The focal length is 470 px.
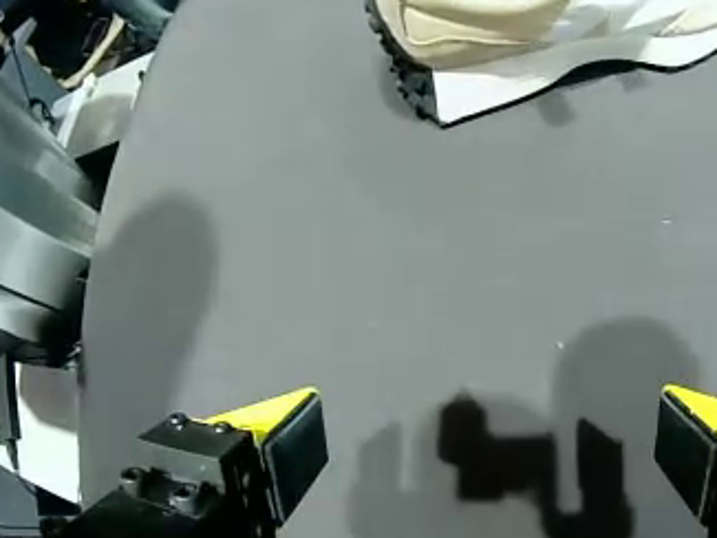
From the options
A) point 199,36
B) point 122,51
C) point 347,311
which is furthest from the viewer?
point 122,51

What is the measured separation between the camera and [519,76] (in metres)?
0.24

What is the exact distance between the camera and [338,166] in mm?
289

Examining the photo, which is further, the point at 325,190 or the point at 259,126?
the point at 259,126

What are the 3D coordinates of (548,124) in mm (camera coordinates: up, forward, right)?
(85, 247, 108)

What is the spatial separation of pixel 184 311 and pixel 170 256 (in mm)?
44

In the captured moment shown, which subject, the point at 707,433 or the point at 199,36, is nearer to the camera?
the point at 707,433

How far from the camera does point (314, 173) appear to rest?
0.29 m

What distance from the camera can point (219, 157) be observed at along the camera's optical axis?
13.00 inches

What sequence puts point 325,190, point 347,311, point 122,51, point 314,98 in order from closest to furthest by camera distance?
point 347,311 → point 325,190 → point 314,98 → point 122,51

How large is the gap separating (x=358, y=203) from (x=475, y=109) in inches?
3.50

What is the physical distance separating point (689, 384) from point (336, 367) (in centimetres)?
18.1

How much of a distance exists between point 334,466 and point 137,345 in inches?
6.62

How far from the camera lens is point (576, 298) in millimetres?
213

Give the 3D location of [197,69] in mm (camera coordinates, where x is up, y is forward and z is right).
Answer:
(172, 383, -157)

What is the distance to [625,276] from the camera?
0.676 feet

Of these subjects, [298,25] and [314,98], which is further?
[298,25]

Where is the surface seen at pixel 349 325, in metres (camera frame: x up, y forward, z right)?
(-0.030, 0.253, -0.005)

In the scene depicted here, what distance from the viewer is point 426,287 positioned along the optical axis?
0.800 ft

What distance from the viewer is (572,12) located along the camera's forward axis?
0.19m

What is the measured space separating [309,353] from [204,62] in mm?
285

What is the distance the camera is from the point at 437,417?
0.726 feet

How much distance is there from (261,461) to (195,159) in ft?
0.97
